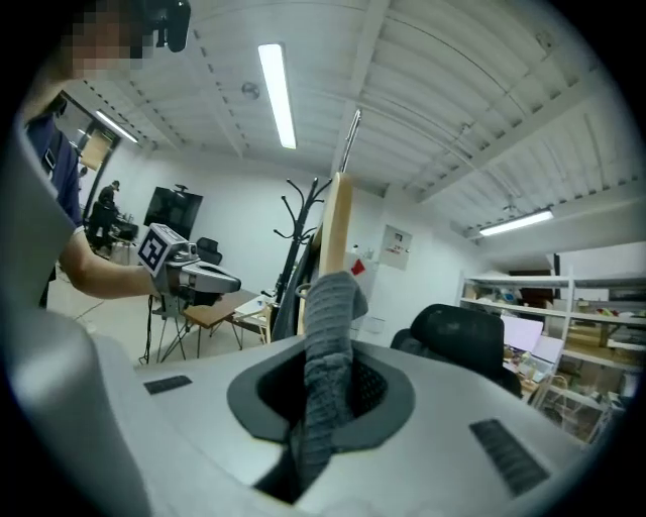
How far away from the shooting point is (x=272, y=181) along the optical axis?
2214 millimetres

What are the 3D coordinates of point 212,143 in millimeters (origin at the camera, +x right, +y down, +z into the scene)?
(-2193, -2190, 2129)

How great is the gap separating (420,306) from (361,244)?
1.340 meters

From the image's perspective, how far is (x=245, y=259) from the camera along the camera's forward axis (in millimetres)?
2084

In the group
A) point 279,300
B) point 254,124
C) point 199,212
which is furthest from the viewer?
point 199,212

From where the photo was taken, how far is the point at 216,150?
2.164 meters

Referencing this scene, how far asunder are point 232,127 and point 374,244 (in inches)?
108.14

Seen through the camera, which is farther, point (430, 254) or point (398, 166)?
point (430, 254)

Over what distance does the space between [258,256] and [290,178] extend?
4.368ft

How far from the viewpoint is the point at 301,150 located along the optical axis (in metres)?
2.059

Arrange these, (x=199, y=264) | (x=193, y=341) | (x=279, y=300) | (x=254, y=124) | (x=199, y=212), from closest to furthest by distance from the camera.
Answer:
(x=199, y=264) → (x=279, y=300) → (x=193, y=341) → (x=254, y=124) → (x=199, y=212)

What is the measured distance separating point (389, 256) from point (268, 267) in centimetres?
172.3

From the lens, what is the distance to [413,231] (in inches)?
84.77

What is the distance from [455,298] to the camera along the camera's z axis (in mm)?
2224

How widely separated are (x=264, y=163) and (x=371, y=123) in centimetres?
178.9

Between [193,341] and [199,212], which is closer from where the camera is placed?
[193,341]

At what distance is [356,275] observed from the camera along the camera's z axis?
1.659 meters

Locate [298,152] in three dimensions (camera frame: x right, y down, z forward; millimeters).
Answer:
(-440, -1647, 2118)

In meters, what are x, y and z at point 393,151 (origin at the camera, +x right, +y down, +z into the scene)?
(0.833, -1.311, 1.590)

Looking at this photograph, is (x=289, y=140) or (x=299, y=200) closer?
(x=289, y=140)

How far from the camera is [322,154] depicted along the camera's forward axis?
6.707 ft

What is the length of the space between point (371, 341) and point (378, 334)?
131 millimetres

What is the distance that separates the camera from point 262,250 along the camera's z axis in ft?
6.958
